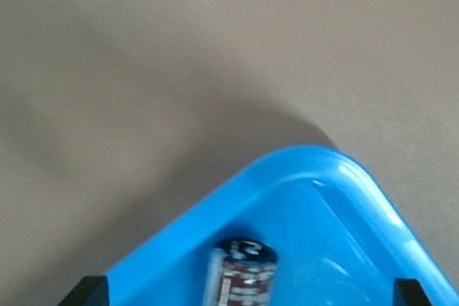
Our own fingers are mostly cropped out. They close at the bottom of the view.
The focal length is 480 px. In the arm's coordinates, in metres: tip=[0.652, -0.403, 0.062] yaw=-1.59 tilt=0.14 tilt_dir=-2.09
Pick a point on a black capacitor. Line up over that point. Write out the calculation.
Black capacitor: pixel (238, 295)
Going straight down, the gripper lands at: (244, 251)
Offset right in the picture ≈ -0.003 m
Offset up in the picture ≈ -0.017 m
Picture right, in the arm's axes = (cos(yaw), sin(yaw)) = (cos(-1.59), sin(-1.59)) = (-0.019, -1.000)
Picture up, in the arm's axes = (-sin(yaw), cos(yaw)) = (1.000, -0.019)
Move = offset right * picture right + offset up * picture up = -0.003 * (-0.019, -1.000) + (-0.017) * (1.000, -0.019) = (-0.017, 0.003) m
Goal = tip + move = (0.652, -0.403) + (-0.017, 0.003) = (0.635, -0.400) m
Length of the move = sqrt((-0.017)^2 + 0.003^2) = 0.017 m
Lined up to begin with (within 0.02 m)? 0.017 < 0.02, so yes
